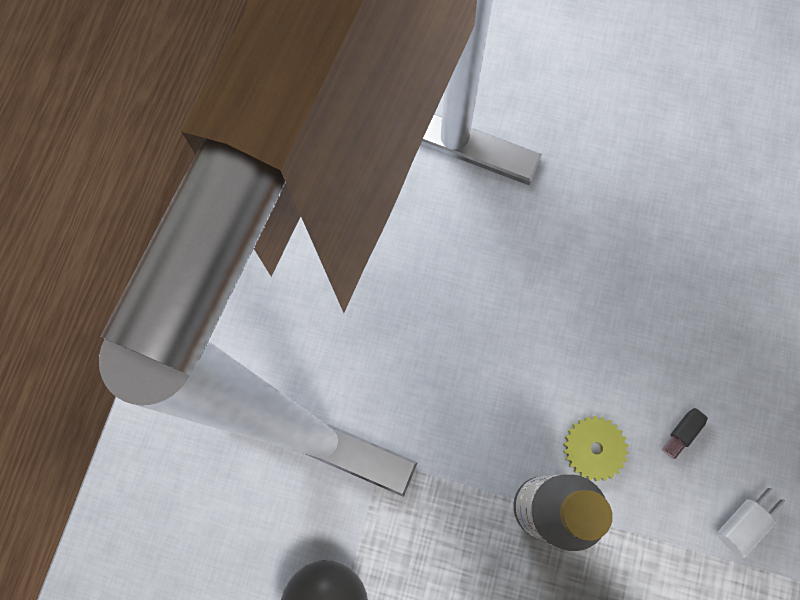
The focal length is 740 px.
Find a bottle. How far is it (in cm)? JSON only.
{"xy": [563, 511], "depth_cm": 46.1}
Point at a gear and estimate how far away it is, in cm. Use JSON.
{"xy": [606, 442], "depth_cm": 61.4}
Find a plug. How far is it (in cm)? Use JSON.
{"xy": [748, 525], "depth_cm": 58.4}
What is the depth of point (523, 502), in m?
0.558
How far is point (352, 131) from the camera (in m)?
0.257
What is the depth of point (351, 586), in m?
0.547
